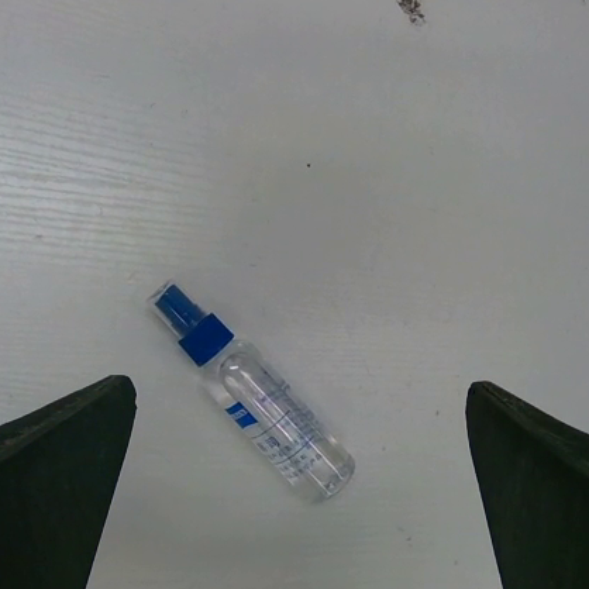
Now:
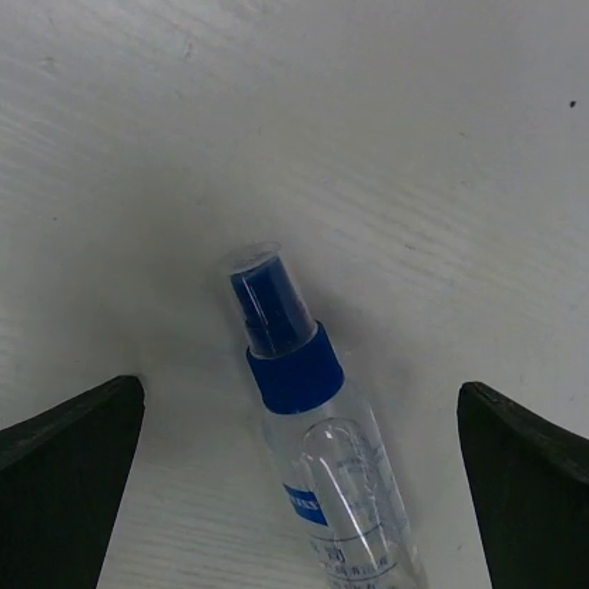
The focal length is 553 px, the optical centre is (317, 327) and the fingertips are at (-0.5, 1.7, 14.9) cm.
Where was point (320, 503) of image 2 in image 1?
[246, 407]
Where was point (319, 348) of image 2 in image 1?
[211, 320]
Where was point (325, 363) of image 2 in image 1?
[217, 327]
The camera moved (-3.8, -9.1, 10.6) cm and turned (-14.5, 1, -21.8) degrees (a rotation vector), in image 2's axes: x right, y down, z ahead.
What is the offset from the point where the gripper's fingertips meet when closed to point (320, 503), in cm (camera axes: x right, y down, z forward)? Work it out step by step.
In image 1: (246, 407)
Lens distortion: small
Corrected for the turn = (246, 407) rotated by (14.5, -1, 21.8) degrees = (238, 235)
Shift in y = 235 - 503 = -268 px
Pixels from centre = 235 - 327 = -92 px
Depth = (focal length · move down - pixels from centre · move ahead) / shift = (553 · (-9.1) - (-92) · 10.6) / (-268) = (-5032.3 - (-975.2)) / (-268) = -4057.1 / (-268) = 15.1 cm
Right of the camera = (x - centre x) · depth / focal length = (320 - 317) · 15.1 / 553 = 0.1 cm
Down from the camera = (y - centre y) · depth / focal length = (503 - 327) · 15.1 / 553 = 4.8 cm
From the fingertips = (right, down, depth) - fingertips = (0.1, 4.8, 15.1) - (-0.5, 1.7, 14.9) = (0.6, 3.1, 0.2) cm
Would closing now pinch that exact spot? no
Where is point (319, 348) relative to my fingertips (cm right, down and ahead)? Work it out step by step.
In image 1: (211, 320)
Lens distortion: small
Corrected for the turn = (211, 320) rotated by (14.5, -1, 21.8) degrees = (234, 136)
Shift in y = 136 - 348 = -212 px
Pixels from centre = 136 - 327 = -191 px
Depth = (focal length · move down - pixels from centre · move ahead) / shift = (553 · (-9.1) - (-191) · 10.6) / (-212) = (-5032.3 - (-2024.6)) / (-212) = -3007.7 / (-212) = 14.2 cm
Right of the camera = (x - centre x) · depth / focal length = (319 - 317) · 14.2 / 553 = 0.1 cm
Down from the camera = (y - centre y) · depth / focal length = (348 - 327) · 14.2 / 553 = 0.5 cm
From the fingertips = (right, down, depth) - fingertips = (0.1, 0.5, 14.2) - (-0.5, 1.7, 14.9) = (0.6, -1.2, -0.7) cm
Would closing now pinch that exact spot? maybe
